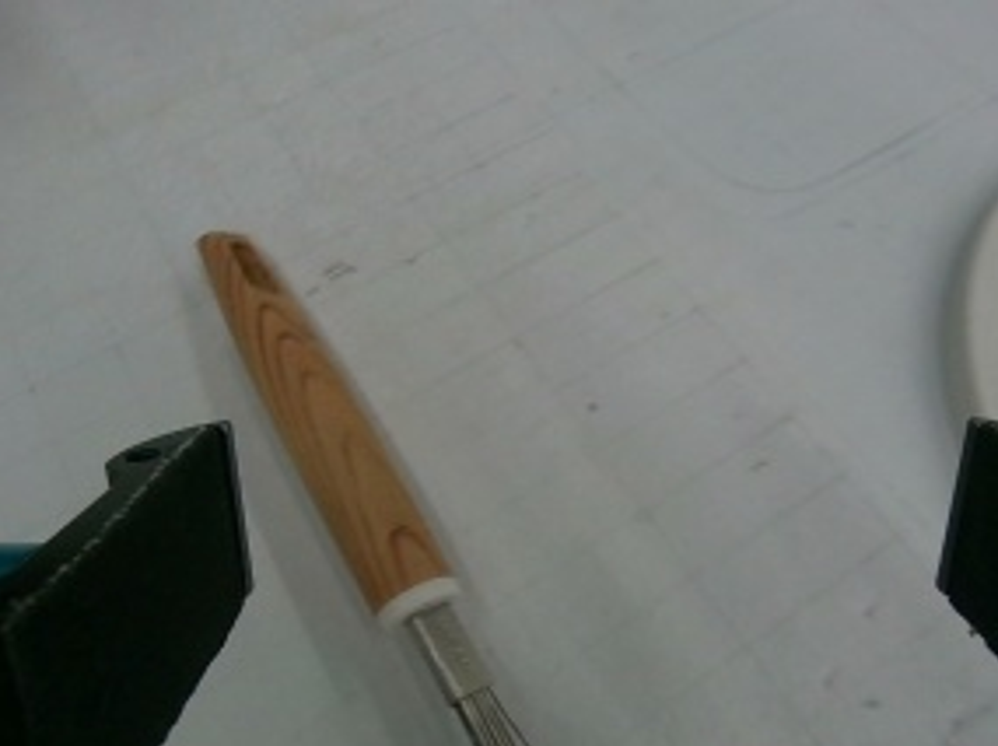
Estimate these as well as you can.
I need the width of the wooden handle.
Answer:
19 millimetres
